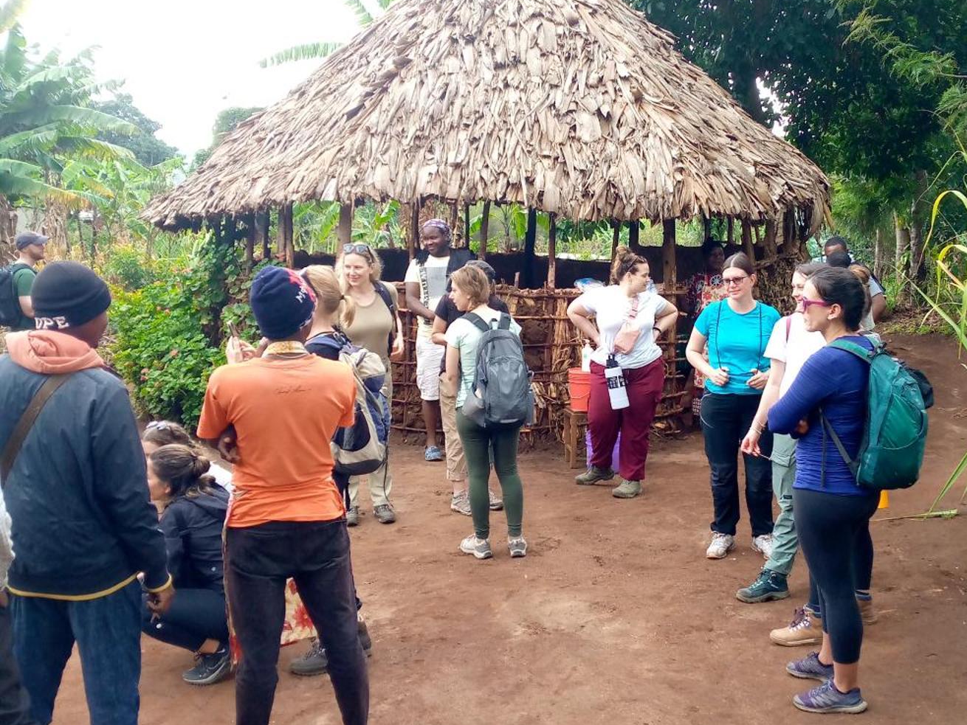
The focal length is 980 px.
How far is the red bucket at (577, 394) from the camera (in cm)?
751.6
